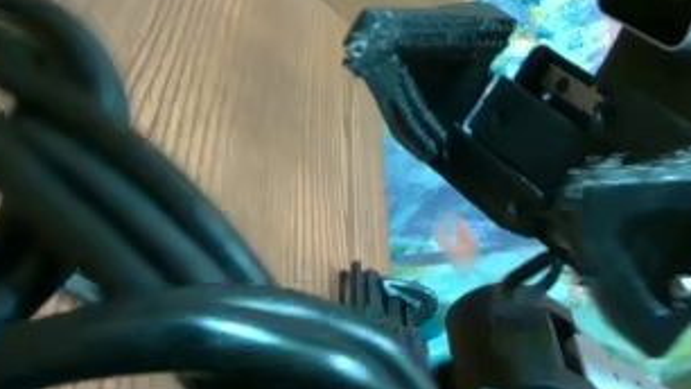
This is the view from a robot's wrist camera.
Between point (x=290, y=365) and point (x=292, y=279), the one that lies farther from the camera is point (x=292, y=279).
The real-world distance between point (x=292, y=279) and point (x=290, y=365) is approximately 480 millimeters.
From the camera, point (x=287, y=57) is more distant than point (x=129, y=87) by 183 millimeters.
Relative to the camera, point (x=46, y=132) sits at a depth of 79 millimeters.
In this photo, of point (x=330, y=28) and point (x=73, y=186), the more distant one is point (x=330, y=28).
